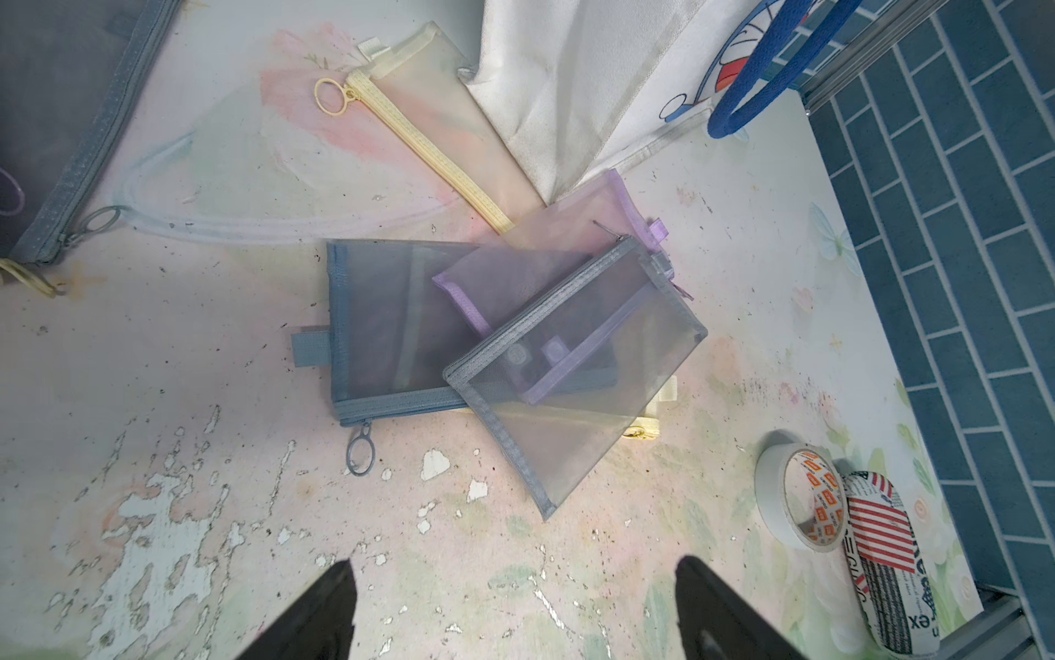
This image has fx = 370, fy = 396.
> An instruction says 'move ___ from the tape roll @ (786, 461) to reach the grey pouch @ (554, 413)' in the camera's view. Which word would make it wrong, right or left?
Right.
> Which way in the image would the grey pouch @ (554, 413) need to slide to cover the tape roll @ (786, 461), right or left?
Right.
